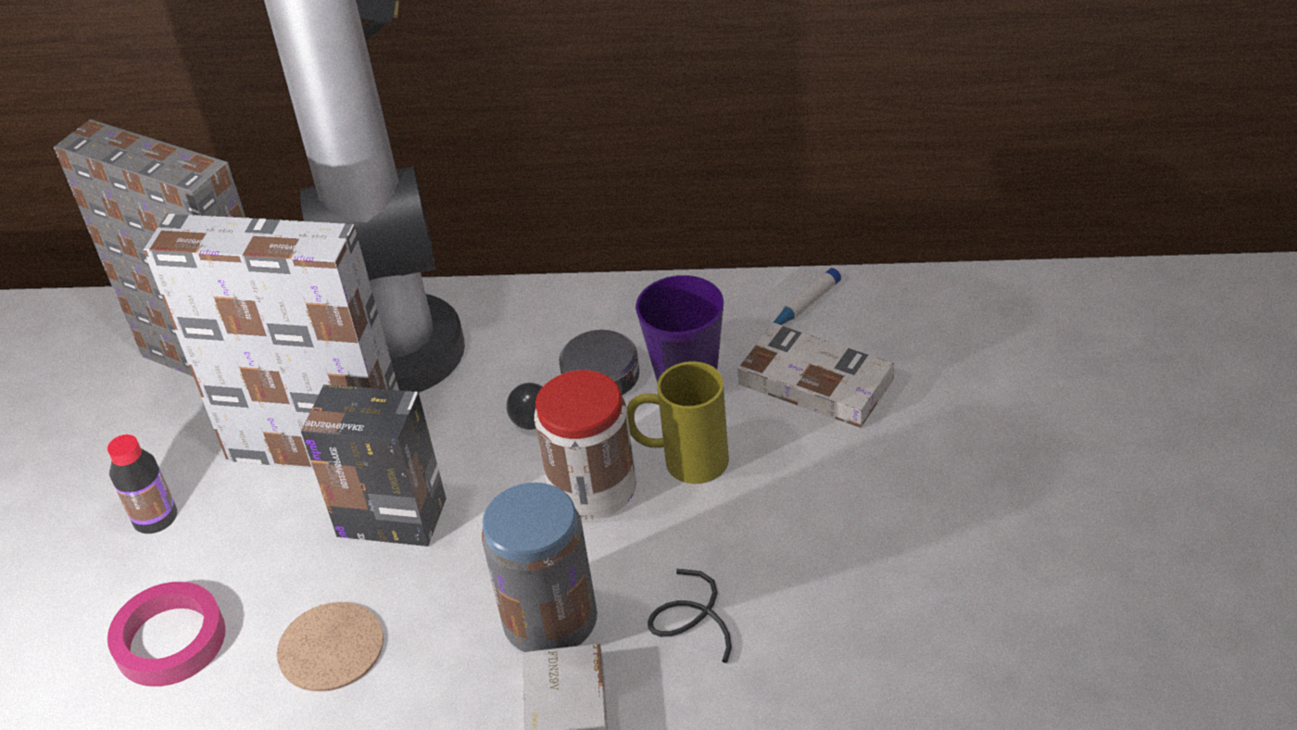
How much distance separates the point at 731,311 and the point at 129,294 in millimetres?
662

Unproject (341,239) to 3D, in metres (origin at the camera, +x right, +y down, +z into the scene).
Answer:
(-0.284, -0.116, 1.470)

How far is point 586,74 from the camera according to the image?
1.974 meters

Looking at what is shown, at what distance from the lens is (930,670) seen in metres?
1.423

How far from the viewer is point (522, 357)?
1.765m

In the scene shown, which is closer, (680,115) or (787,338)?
(787,338)

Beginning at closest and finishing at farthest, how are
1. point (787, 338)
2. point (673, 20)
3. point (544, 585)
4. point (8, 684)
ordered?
point (544, 585) → point (8, 684) → point (787, 338) → point (673, 20)

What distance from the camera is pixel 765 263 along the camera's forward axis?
2.171 meters

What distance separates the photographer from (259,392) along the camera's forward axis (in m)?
1.597

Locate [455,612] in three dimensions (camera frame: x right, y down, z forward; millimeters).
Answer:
(-184, 236, 1515)

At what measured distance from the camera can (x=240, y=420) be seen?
1.633 m

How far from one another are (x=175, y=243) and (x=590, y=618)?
1.711 ft

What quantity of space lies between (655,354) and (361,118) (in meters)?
0.381

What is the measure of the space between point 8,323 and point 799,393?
0.944 m

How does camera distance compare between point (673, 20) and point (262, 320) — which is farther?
point (673, 20)

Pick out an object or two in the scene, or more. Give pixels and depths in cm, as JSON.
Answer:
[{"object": "coaster", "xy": [330, 647], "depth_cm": 149.4}, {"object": "box", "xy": [816, 374], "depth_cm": 166.9}]

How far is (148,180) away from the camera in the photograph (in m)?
1.565

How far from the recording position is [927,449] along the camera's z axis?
1.615 meters
